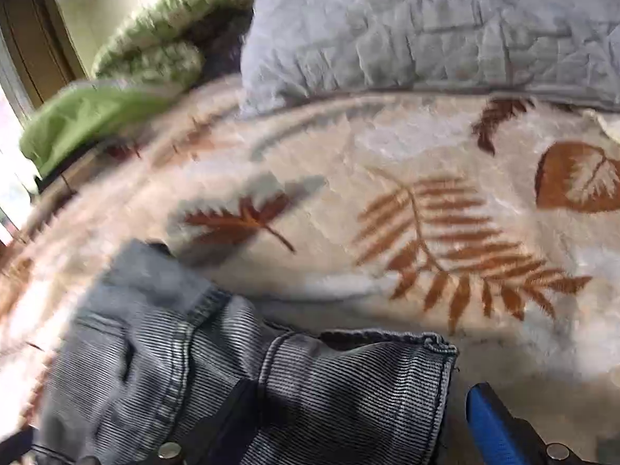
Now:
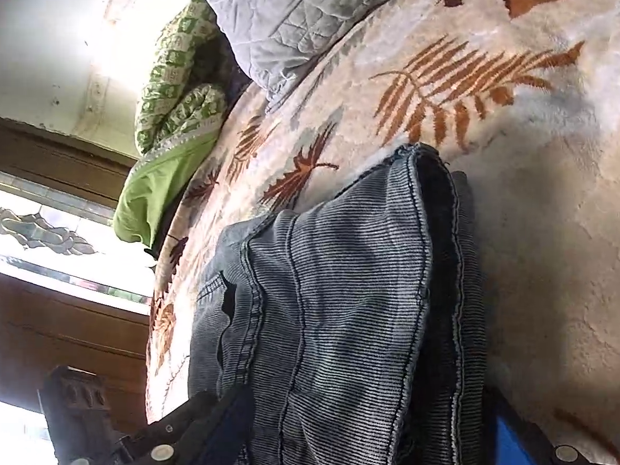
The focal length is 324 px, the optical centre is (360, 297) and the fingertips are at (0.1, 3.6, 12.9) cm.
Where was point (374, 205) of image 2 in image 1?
[382, 386]
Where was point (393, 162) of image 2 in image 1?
[418, 348]
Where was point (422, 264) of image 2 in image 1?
out of view
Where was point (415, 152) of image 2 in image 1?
[452, 361]
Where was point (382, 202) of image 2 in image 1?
[392, 388]
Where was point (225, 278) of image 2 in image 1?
[129, 336]
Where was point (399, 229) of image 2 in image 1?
[406, 430]
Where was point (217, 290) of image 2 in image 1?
[111, 339]
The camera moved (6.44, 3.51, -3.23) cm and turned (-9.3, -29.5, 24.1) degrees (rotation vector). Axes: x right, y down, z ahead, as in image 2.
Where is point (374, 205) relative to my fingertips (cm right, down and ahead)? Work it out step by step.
Same point in image 1: (382, 386)
Lens distortion: small
With the camera's turn undone = (382, 386) rotated by (9.3, 29.5, -24.1) degrees = (597, 285)
Parallax in x = 597 - 374 = 223 px
Pixels from centre = 597 - 360 = 237 px
Depth = (focal length · move right - pixels from centre · move ahead) / parallax = (324 · 6.44 - 237 · (-3.23)) / 223 = (2086.56 - (-765.51)) / 223 = 2852.07 / 223 = 12.8 cm
Right of the camera ≈ 0.6 cm
Down from the camera ≈ -3.8 cm
Offset = (right, down, depth) - fingertips = (0.6, -3.8, 12.8) - (0.1, 3.6, 12.9) = (0.5, -7.4, -0.1) cm
Would closing now pinch that exact spot? no
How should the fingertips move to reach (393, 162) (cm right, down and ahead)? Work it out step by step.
Same point in image 1: (418, 348)
Lens distortion: small
With the camera's turn undone = (418, 348) rotated by (9.3, 29.5, -24.1) degrees = (632, 224)
Parallax in x = 632 - 393 = 239 px
Pixels from centre = 632 - 360 = 272 px
Depth = (focal length · move right - pixels from centre · move ahead) / parallax = (324 · 6.44 - 272 · (-3.23)) / 239 = (2086.56 - (-878.56)) / 239 = 2965.12 / 239 = 12.4 cm
Right of the camera ≈ 1.4 cm
Down from the camera ≈ -5.6 cm
Offset = (right, down, depth) - fingertips = (1.4, -5.6, 12.4) - (0.1, 3.6, 12.9) = (1.3, -9.2, -0.5) cm
Would closing now pinch that exact spot? no
